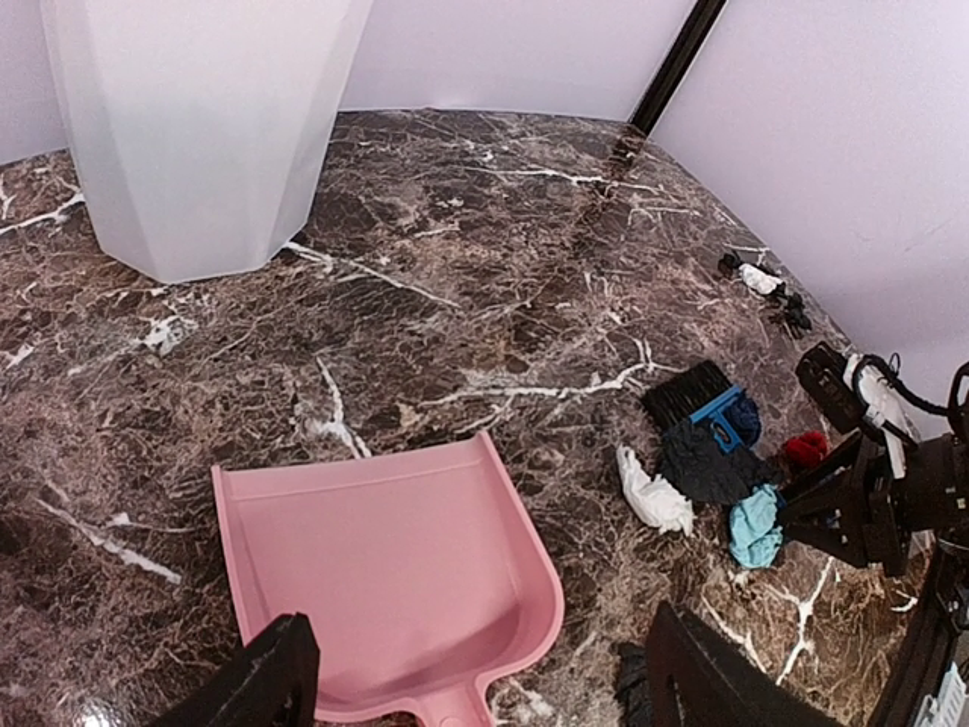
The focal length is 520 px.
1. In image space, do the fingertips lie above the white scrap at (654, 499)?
No
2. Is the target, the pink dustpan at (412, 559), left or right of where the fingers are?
Left
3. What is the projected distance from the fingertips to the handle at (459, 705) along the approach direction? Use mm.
42 mm
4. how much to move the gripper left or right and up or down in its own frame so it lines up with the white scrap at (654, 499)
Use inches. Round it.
Right by 4 in, then down by 4 in
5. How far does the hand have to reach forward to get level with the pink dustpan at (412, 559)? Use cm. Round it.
11 cm
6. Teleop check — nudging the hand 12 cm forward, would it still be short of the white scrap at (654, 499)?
Yes
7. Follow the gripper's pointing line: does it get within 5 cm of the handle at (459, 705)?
No
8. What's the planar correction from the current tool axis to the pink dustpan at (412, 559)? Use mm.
Left by 31 mm, then down by 93 mm
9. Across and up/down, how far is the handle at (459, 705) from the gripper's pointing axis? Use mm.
Left by 7 mm, then down by 104 mm
